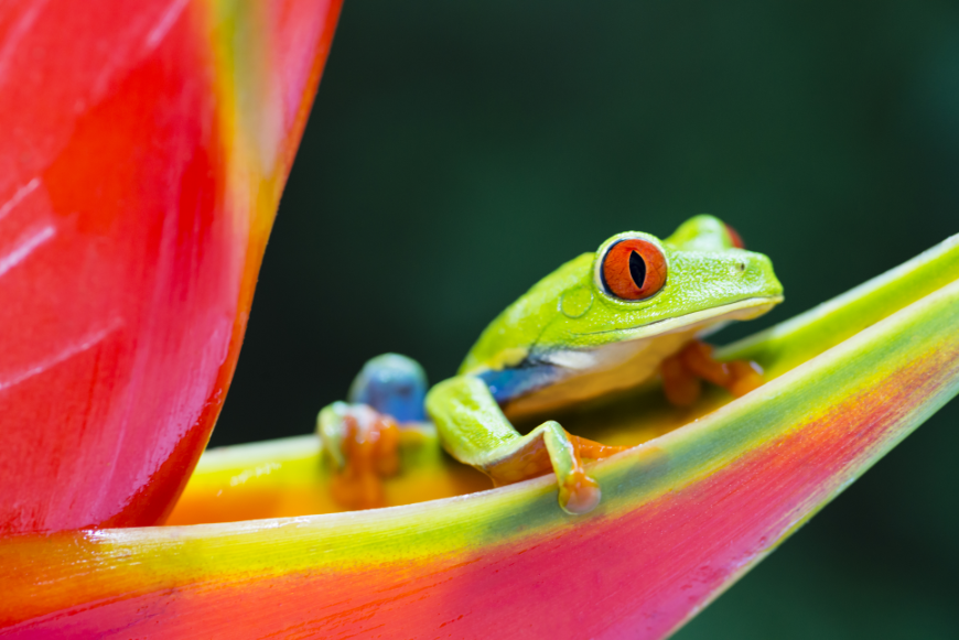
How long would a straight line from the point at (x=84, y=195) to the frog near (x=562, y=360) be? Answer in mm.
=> 53 mm or so.
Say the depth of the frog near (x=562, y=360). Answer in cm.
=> Looks like 10.4 cm.
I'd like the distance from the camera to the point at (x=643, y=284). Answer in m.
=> 0.097 m from the camera.
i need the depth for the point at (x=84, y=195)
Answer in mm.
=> Looks like 71 mm.
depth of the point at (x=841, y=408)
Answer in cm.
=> Its depth is about 8.2 cm.
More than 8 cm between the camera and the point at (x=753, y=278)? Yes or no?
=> Yes.
